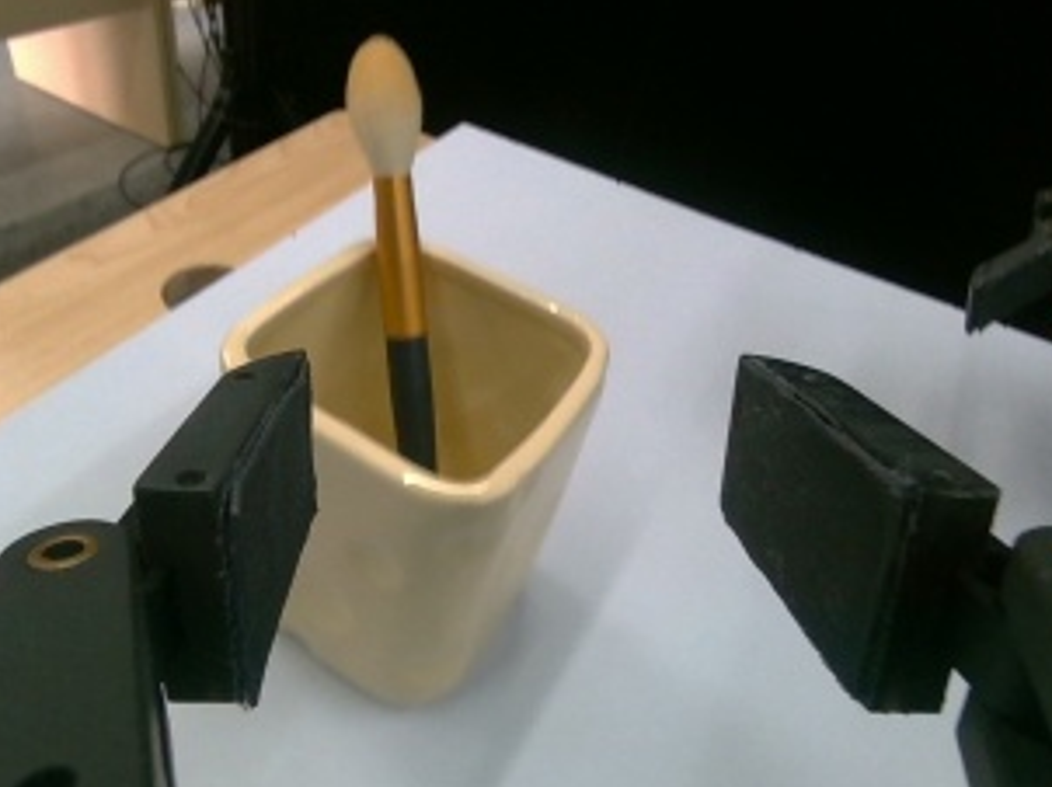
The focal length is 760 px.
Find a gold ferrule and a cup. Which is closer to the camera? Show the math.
Gold ferrule: at (398, 235), depth ≈ 21.8 cm
Cup: at (426, 538), depth ≈ 16.9 cm
Comparison: 16.9 < 21.8
Closer to the camera: cup
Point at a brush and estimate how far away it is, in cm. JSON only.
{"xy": [381, 99], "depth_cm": 20.5}
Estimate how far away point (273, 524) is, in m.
0.086
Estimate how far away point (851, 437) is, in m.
0.081
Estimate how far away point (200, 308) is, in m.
0.366
